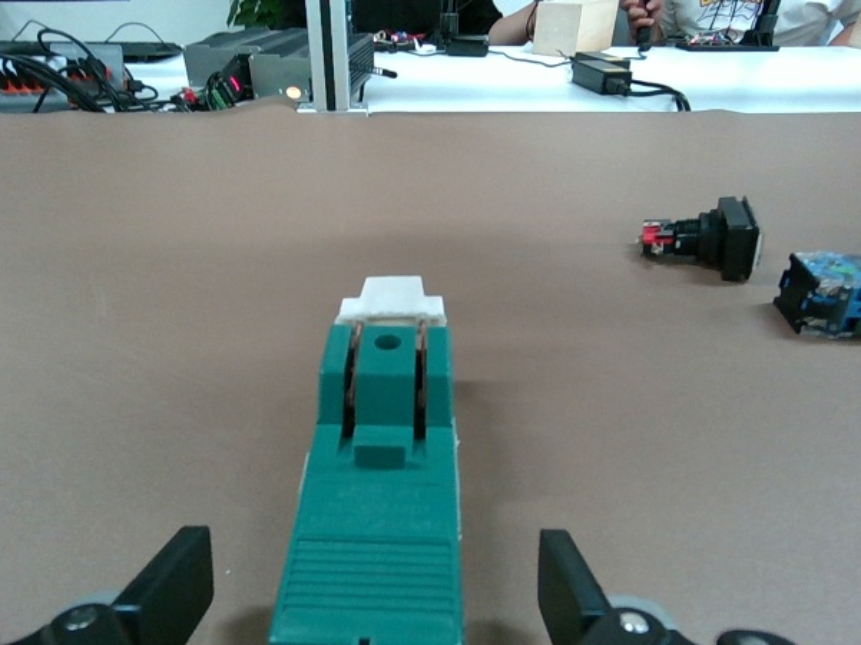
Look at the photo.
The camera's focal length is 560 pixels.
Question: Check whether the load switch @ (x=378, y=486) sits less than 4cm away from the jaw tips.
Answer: yes

